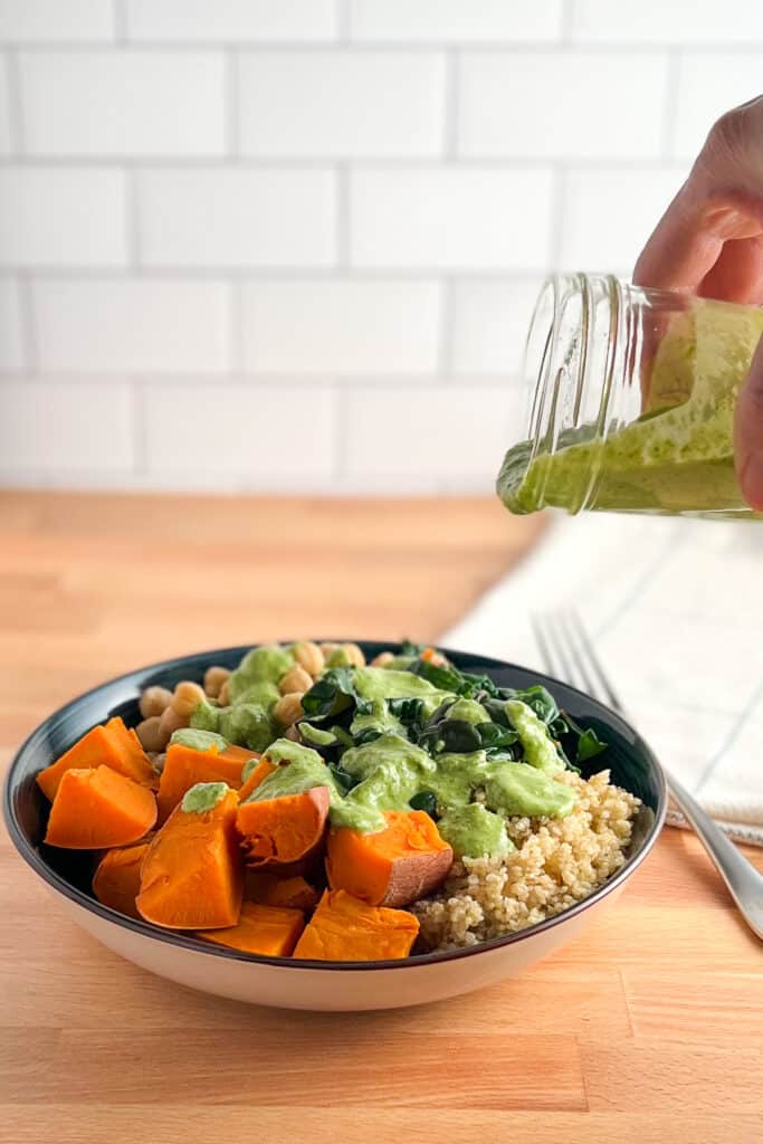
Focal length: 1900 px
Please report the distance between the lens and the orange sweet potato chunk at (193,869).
55.7 cm
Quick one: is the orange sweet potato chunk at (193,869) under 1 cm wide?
Nope
